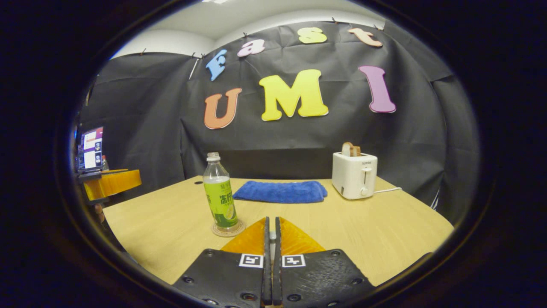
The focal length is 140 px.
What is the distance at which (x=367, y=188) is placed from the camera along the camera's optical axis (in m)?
0.404

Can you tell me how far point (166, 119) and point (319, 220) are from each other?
127.8 centimetres

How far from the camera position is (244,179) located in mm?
841

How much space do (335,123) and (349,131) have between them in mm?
85

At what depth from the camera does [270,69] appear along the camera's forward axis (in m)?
0.692

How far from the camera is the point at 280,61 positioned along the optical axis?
65.6cm

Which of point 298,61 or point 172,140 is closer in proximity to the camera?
point 298,61

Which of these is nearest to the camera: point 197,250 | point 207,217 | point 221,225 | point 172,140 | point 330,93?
point 197,250

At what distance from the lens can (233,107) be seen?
32.76 inches

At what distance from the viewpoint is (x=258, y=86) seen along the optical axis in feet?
2.453

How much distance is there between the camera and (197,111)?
95.1 centimetres

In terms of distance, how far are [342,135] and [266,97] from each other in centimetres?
49.2

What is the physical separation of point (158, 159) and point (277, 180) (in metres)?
0.932

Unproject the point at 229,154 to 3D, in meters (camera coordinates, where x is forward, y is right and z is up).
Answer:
(0.890, -0.273, 0.096)

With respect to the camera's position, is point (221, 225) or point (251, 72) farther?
point (251, 72)

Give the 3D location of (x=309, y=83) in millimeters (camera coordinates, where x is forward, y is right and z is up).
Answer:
(620, 204, 515)

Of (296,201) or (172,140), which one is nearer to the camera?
(296,201)

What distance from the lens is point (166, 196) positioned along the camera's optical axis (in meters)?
0.525

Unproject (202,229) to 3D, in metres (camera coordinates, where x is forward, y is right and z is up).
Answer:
(0.305, -0.181, -0.186)

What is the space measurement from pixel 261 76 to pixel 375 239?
3.358 ft

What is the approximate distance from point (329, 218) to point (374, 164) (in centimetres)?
25.6

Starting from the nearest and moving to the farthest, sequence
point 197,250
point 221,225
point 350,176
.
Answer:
point 197,250 → point 221,225 → point 350,176

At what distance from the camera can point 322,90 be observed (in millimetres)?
599
